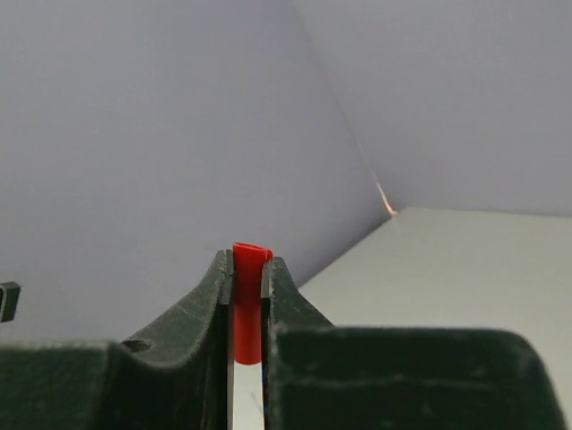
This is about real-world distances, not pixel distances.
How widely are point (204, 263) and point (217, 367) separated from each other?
2.416 feet

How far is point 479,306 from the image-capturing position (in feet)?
1.89

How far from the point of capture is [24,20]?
649 millimetres

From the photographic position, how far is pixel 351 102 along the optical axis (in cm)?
90.5

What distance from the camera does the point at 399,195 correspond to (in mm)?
954

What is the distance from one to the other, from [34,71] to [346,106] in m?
0.57

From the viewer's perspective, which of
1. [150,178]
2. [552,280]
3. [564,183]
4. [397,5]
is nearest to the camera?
[552,280]

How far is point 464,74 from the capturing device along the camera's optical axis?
0.67 meters

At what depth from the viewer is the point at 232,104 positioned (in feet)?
2.69

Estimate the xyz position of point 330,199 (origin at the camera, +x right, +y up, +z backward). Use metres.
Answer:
(0.093, 0.032, -0.936)

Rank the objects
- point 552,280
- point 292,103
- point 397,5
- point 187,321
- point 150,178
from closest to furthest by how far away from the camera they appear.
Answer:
1. point 187,321
2. point 552,280
3. point 397,5
4. point 150,178
5. point 292,103

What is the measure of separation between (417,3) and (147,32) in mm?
436

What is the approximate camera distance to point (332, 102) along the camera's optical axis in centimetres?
92.4

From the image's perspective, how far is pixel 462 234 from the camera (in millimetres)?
748

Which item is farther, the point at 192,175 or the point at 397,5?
the point at 192,175

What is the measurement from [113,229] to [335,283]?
1.293ft

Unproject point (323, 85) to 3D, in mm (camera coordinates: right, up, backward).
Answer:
(77, 265, -910)

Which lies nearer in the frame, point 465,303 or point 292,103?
point 465,303

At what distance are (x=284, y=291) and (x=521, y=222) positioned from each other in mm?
701

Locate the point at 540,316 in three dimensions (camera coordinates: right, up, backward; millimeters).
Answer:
(292, -116, -515)

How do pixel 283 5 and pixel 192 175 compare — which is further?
pixel 283 5

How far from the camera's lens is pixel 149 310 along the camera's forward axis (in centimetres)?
77.1

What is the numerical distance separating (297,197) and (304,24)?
345mm
